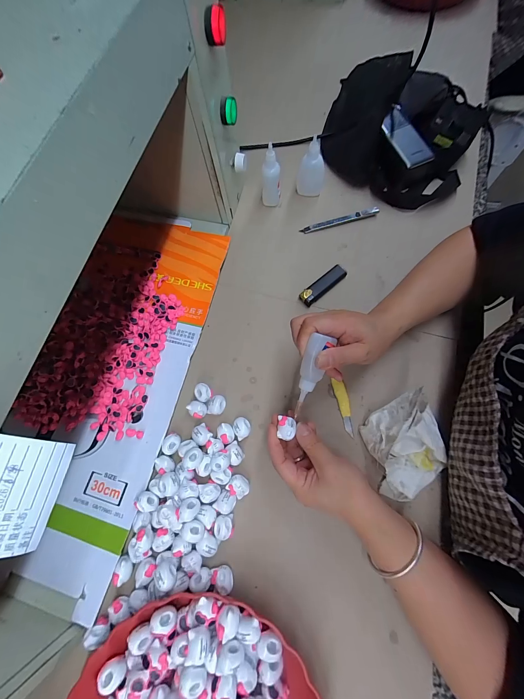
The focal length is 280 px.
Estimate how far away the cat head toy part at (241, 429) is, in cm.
36.2
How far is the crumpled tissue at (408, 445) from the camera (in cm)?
33.1
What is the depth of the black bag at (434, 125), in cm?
47.9
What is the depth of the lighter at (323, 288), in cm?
42.2
